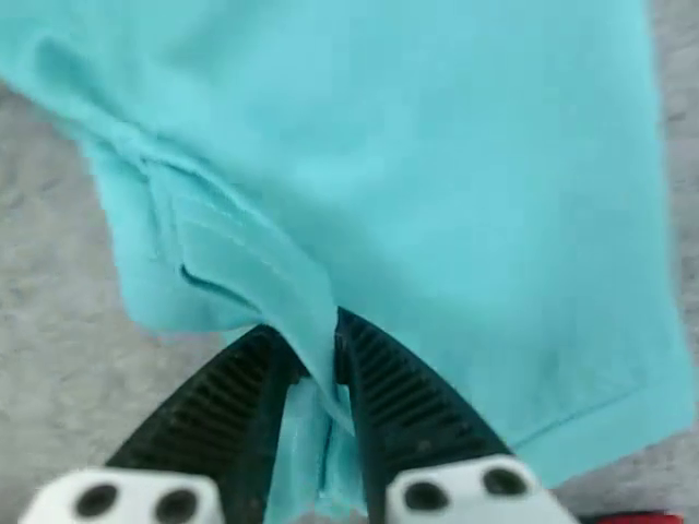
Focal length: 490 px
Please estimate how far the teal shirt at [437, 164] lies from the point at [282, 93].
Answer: ~1.8 inches
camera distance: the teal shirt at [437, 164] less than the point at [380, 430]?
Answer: No
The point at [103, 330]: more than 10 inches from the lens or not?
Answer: No
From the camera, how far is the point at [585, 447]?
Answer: The point at [585, 447] sits about 6.6 inches away.
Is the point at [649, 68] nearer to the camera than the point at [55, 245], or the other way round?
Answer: the point at [649, 68]
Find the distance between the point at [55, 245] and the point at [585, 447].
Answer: roughly 7.3 inches
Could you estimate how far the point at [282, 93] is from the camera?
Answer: Estimated at 5.0 inches.
